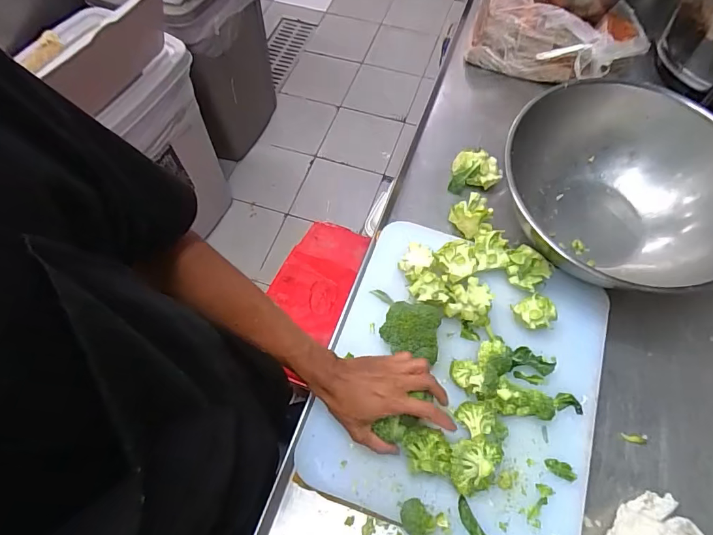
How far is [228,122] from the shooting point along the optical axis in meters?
1.750

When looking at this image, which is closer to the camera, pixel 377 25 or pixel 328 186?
pixel 328 186

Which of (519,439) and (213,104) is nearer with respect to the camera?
(519,439)

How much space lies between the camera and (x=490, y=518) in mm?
509

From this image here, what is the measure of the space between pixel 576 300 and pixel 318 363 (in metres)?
0.371

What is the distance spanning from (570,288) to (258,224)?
1319 mm

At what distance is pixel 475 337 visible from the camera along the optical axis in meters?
0.606

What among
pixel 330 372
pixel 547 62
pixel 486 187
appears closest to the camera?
pixel 330 372

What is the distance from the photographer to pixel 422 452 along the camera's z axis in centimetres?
51.3

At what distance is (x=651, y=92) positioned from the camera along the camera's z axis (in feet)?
2.120

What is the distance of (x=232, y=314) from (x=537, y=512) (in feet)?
1.377

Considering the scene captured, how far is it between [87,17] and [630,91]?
1.355 meters

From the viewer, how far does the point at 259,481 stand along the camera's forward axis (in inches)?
21.01

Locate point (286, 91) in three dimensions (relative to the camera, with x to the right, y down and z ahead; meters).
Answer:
(-0.326, -0.825, 2.047)

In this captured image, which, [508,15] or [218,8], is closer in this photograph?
[508,15]

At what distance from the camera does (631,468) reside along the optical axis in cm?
56.0

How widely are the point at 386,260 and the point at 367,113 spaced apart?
1536 mm

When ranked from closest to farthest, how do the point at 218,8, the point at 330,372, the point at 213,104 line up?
the point at 330,372 < the point at 218,8 < the point at 213,104

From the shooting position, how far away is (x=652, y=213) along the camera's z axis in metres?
0.696

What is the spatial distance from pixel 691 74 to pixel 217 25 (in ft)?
4.062

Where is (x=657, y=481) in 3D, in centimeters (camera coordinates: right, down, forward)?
(37.7, 26.8, 54.7)

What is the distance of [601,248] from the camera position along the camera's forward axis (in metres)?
0.694

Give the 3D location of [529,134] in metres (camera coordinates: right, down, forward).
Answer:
(0.277, -0.214, 0.700)
